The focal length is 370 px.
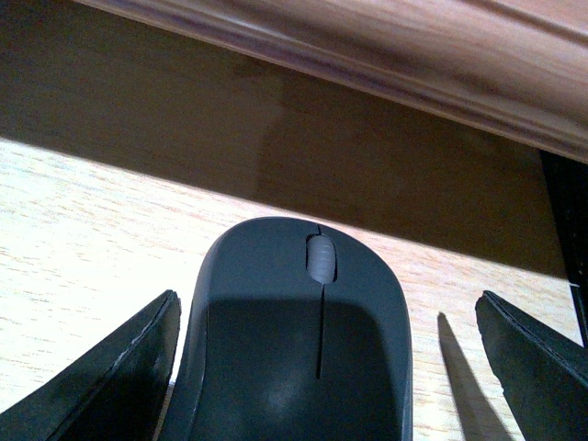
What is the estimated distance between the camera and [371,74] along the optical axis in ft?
0.264

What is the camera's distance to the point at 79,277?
0.106 metres

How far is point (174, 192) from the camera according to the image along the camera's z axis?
4.98 inches

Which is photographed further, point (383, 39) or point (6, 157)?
point (6, 157)

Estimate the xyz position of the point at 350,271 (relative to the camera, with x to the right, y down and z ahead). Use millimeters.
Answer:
(15, 13, 100)

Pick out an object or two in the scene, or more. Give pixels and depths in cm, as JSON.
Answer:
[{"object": "mouse", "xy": [294, 349], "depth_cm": 8.3}]

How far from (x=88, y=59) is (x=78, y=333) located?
0.353 feet

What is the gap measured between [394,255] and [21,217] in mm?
124

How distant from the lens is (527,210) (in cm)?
16.4

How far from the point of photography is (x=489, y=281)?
5.55 inches

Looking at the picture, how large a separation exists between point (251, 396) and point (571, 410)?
6.3 centimetres

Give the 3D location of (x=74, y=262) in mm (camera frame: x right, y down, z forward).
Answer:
(-65, 11, 108)

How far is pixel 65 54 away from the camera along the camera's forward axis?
0.465 ft

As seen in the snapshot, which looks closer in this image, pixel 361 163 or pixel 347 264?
pixel 347 264

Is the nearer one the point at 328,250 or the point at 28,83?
the point at 328,250

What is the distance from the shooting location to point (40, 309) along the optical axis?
3.93 inches

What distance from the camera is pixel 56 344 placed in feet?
0.318
